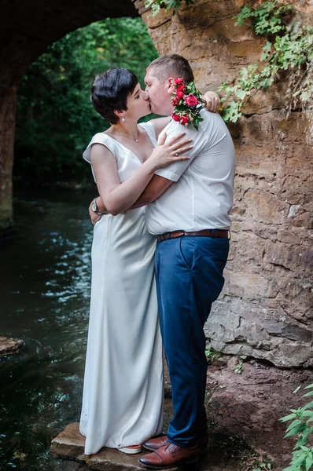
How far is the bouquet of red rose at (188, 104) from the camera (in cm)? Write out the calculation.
Edge pixels: (182, 78), (182, 125)
True size: about 21.7 cm
Apparent size = 125 - 78 = 47 px
Focal length: about 570 px
Depth = focal length * true size / apparent size = 570 * 21.7 / 47 = 263.2 cm
